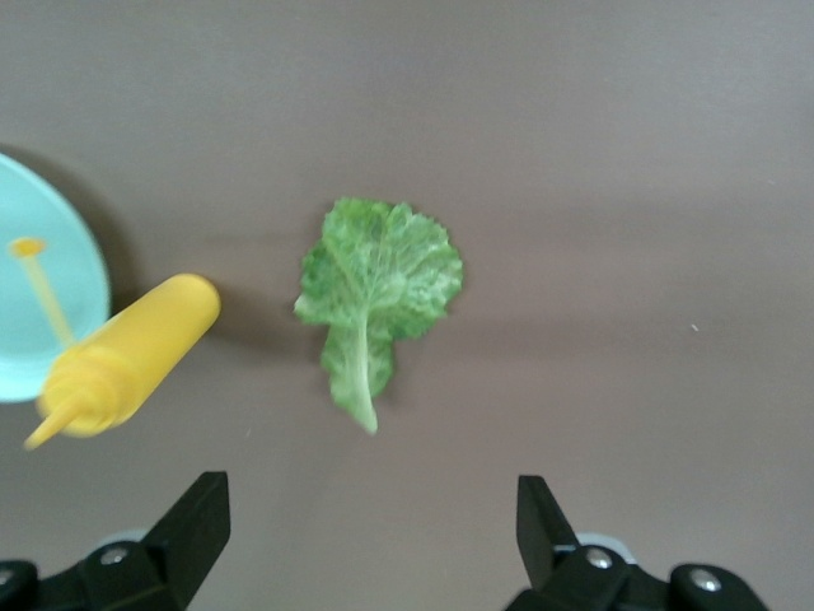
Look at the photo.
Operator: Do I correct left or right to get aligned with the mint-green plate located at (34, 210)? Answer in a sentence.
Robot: To line up with the mint-green plate located at (34, 210), the gripper must shift left.
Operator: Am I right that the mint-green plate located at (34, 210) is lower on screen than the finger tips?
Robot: No.
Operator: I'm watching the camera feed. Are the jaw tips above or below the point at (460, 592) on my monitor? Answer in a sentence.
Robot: The jaw tips appear above the point at (460, 592) in the image.
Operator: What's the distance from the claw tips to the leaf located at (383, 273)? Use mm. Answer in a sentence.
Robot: The distance from the fingertips to the leaf located at (383, 273) is 214mm.
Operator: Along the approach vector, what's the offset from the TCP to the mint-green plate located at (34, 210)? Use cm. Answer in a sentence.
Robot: Looking down the gripper's axis, the fingertips are behind the mint-green plate located at (34, 210) by 20.5cm.
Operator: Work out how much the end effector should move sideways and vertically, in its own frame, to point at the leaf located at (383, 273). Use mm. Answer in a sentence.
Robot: Aligning the claw with the leaf located at (383, 273) in the gripper's frame takes 7mm to the left and 62mm up.
